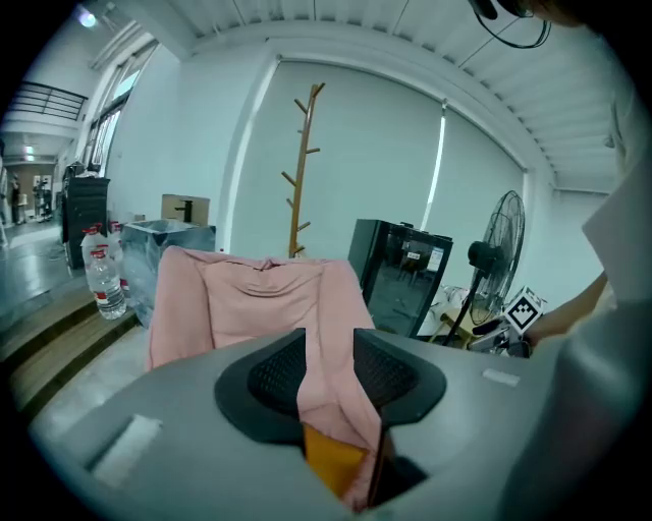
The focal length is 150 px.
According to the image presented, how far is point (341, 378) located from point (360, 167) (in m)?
1.358

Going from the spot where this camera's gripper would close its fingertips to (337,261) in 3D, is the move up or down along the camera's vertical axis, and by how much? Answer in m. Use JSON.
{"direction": "up", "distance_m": 0.046}

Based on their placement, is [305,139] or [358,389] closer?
[358,389]

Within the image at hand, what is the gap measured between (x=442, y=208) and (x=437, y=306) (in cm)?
94.9

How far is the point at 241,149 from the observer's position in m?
1.002

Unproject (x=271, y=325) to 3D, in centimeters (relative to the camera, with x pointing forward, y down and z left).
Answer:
(43.6, 20.3, 17.5)

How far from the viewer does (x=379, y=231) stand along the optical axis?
1.825 feet

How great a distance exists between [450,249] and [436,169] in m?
1.080

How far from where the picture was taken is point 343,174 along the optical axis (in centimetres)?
114.6

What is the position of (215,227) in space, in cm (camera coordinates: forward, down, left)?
(100.6, -24.2, 86.0)

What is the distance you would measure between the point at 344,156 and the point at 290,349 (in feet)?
4.469

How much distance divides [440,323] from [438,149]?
1708 millimetres

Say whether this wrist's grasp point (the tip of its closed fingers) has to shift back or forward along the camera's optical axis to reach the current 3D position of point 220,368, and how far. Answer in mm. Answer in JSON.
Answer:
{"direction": "back", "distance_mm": 61}

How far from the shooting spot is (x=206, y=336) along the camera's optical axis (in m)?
0.312

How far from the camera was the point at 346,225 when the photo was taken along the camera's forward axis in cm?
125.7

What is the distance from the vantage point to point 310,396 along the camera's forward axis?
398mm

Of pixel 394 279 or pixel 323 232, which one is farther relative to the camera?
pixel 323 232

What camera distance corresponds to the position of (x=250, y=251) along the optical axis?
1255 mm

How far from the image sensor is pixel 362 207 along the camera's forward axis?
4.017 ft

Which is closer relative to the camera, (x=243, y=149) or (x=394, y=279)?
(x=394, y=279)

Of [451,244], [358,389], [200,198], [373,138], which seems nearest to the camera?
[358,389]

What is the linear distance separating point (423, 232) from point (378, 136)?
1054 mm

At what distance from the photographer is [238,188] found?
1117mm

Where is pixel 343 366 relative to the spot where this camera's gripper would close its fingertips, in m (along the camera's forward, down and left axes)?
(0.324, 0.293, -0.041)

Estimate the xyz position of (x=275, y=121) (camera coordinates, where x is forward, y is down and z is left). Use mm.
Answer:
(993, -1153, 443)

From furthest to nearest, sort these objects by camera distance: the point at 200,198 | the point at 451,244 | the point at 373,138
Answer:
the point at 373,138 → the point at 200,198 → the point at 451,244

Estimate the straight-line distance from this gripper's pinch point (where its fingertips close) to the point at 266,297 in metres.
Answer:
0.380
